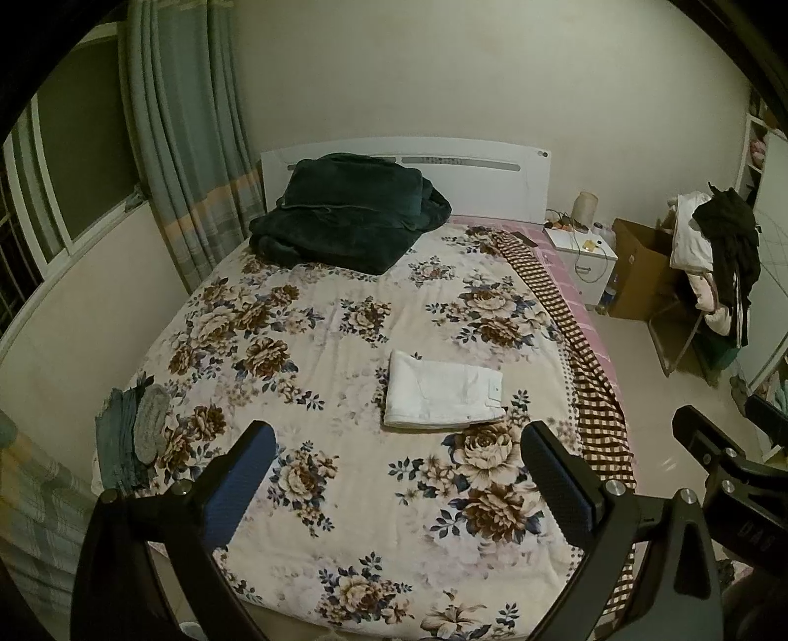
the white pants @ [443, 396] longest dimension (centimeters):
30.6
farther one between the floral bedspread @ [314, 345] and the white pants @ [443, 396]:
floral bedspread
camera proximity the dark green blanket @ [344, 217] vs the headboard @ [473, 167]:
dark green blanket
